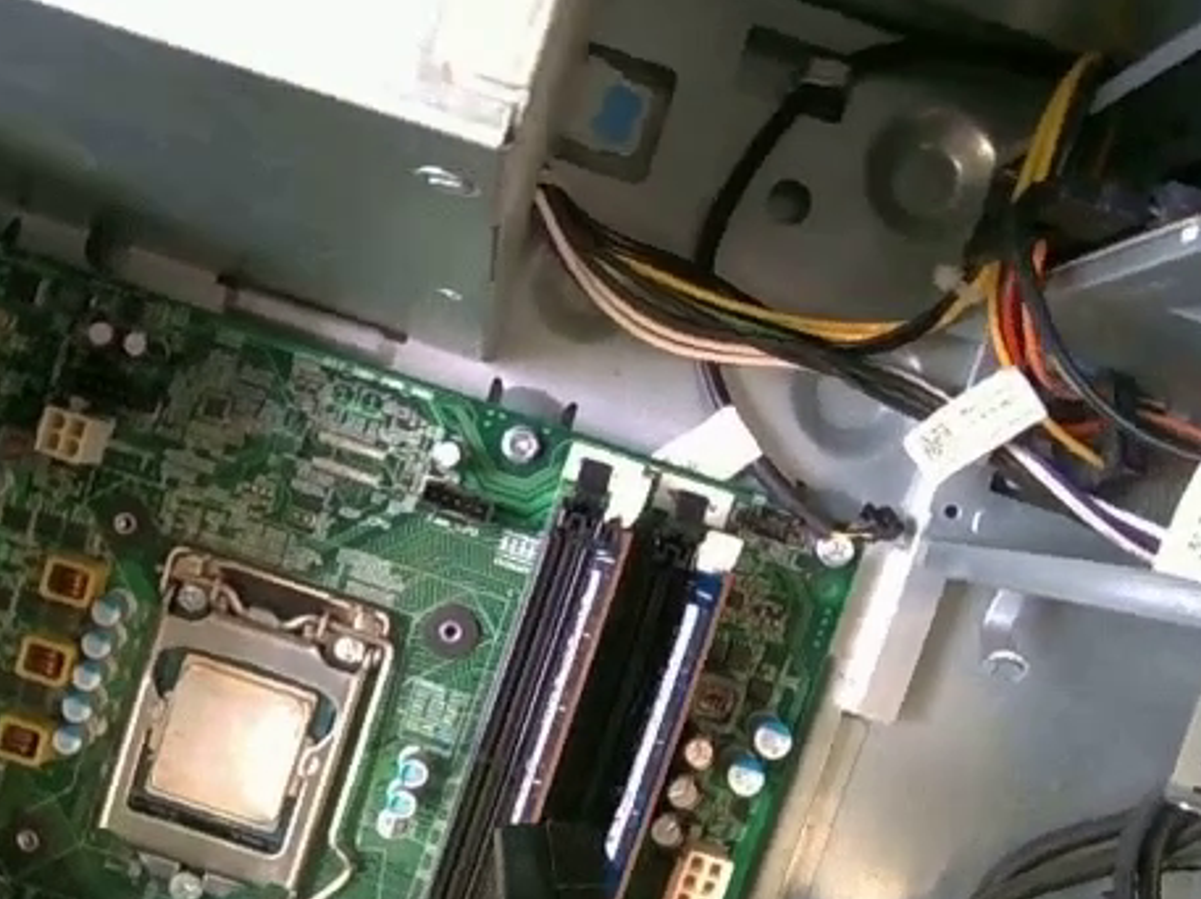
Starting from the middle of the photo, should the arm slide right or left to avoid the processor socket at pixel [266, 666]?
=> Right
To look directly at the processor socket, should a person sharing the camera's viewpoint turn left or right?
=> Left
